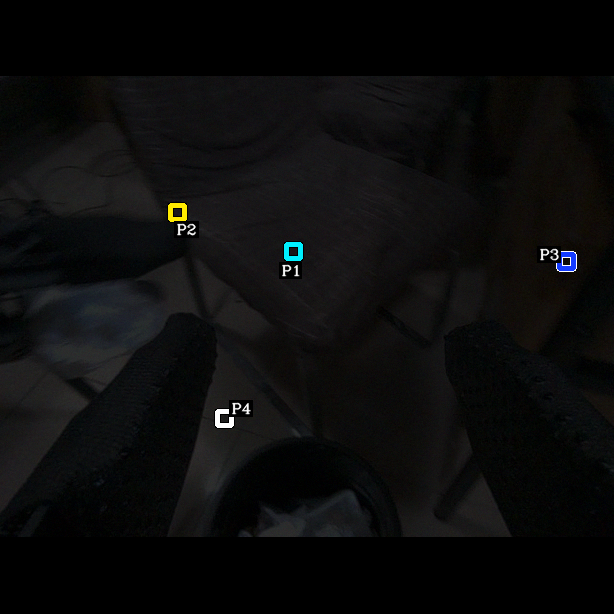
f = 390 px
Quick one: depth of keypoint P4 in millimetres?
828

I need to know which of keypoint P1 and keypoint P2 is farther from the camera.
keypoint P2

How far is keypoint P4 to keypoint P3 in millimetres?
679

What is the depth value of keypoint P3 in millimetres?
404

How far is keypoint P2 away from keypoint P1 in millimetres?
236

